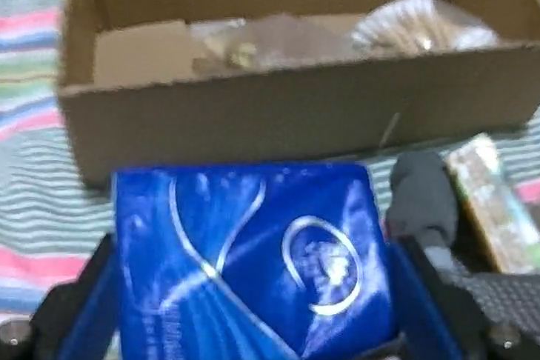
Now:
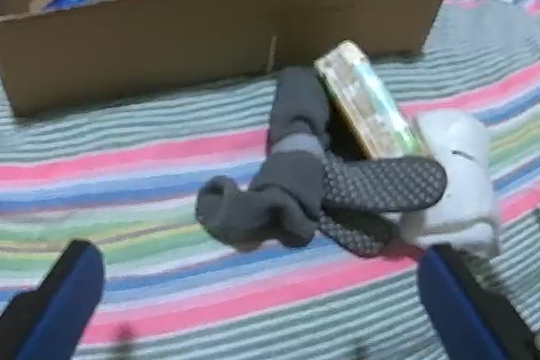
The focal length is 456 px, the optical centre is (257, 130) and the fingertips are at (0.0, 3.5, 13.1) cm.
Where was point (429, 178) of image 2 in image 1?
out of view
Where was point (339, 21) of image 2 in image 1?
[462, 100]
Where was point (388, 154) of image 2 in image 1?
[518, 268]
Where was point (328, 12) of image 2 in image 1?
[452, 91]
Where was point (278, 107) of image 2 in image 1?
[405, 207]
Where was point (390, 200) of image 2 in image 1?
[521, 323]
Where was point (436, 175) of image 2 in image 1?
out of view
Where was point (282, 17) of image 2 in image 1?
[404, 95]
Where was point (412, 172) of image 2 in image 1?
out of view
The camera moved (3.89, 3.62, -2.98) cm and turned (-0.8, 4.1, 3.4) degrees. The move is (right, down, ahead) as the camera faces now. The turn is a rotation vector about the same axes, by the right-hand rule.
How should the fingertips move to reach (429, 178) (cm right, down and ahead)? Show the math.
Same point in image 1: out of view, so can't triangulate
Depth ≈ 17.3 cm
Right of the camera ≈ 6.9 cm
Down from the camera ≈ 2.0 cm
Offset = (right, down, depth) - fingertips = (6.9, 2.0, 17.3) - (0.0, 3.5, 13.1) = (6.9, -1.5, 4.2) cm
Between the fingers? no
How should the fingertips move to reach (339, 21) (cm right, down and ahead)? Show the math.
Same point in image 1: (462, 100)
Lens distortion: too large to triangulate
Depth ≈ 23.9 cm
Right of the camera ≈ 4.5 cm
Down from the camera ≈ -5.9 cm
Offset = (right, down, depth) - fingertips = (4.5, -5.9, 23.9) - (0.0, 3.5, 13.1) = (4.5, -9.4, 10.8) cm
Between the fingers? no
